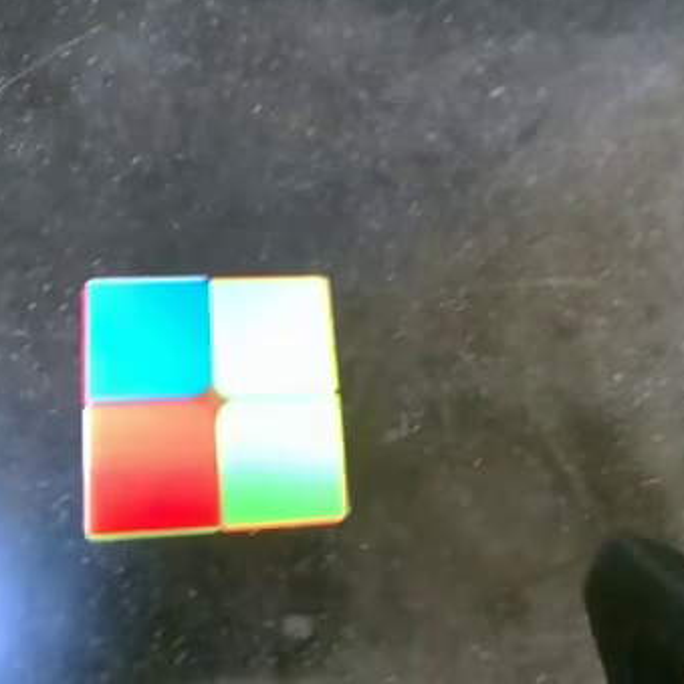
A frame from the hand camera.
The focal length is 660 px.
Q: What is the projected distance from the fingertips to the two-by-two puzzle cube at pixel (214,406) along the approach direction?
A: Approximately 3.2 cm
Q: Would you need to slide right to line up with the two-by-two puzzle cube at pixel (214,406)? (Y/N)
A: N
